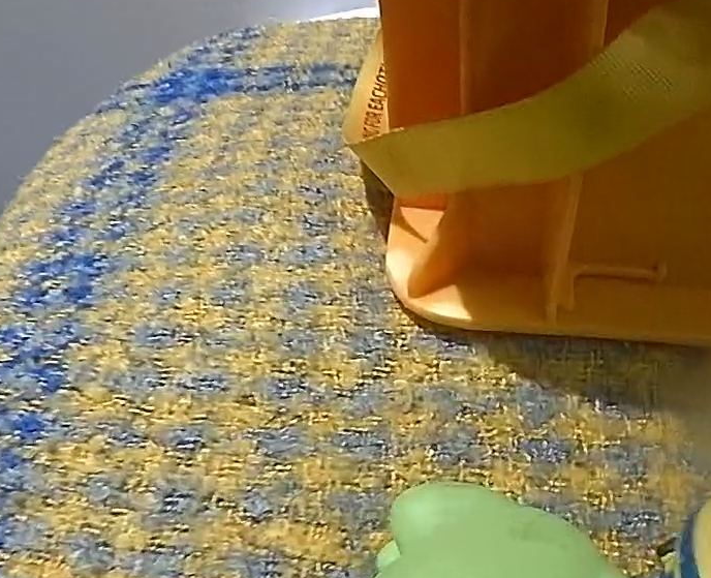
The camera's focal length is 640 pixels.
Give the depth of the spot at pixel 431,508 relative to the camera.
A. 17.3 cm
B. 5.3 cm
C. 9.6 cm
C
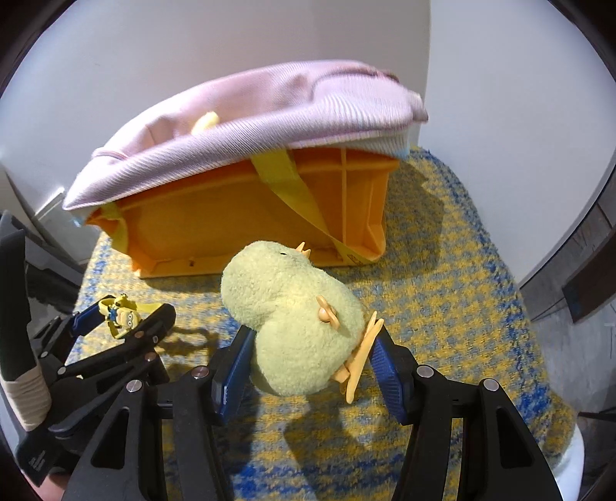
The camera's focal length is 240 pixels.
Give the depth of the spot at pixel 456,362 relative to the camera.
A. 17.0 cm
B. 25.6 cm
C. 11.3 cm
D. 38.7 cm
A
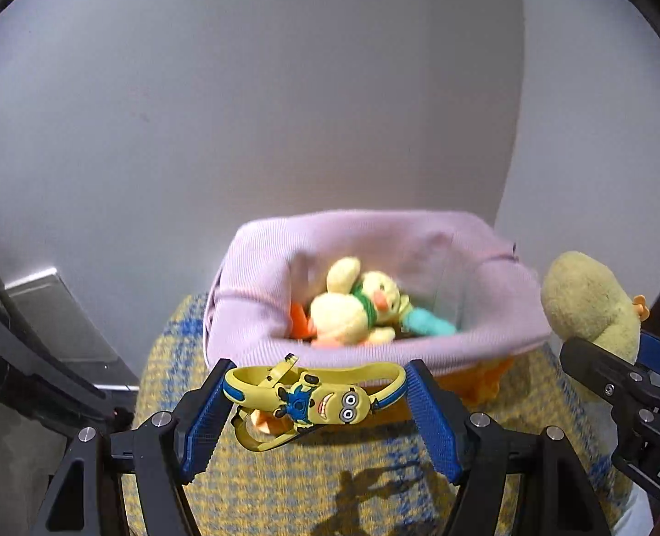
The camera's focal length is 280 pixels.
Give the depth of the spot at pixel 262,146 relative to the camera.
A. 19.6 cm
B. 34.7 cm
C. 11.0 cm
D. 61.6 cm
B
